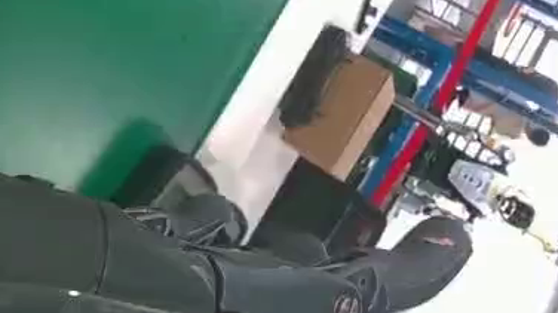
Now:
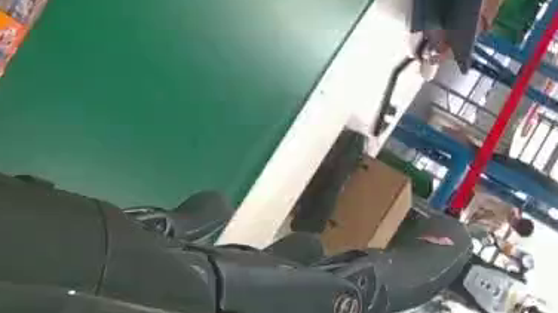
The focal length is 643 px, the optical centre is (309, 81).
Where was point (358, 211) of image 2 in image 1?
[343, 104]
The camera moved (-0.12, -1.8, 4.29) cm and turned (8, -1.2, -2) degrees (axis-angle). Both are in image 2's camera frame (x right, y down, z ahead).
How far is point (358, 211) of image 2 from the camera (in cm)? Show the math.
Match in image 1: (343, 104)
Lens distortion: small
Without the rotation = (343, 104) rotated by (-8, 1.2, 2) degrees = (355, 196)
Parallax in y = 196 − 211 = -15 px
Pixels from centre = 196 − 81 = 115 px
Depth = (focal length × move down − pixels from centre × move ahead) ÷ parallax = (643 × (-1.8) − 115 × 4.29) ÷ (-15) = (-1157.4 − 493.35) ÷ (-15) = -1650.75 ÷ (-15) = 110.0 cm
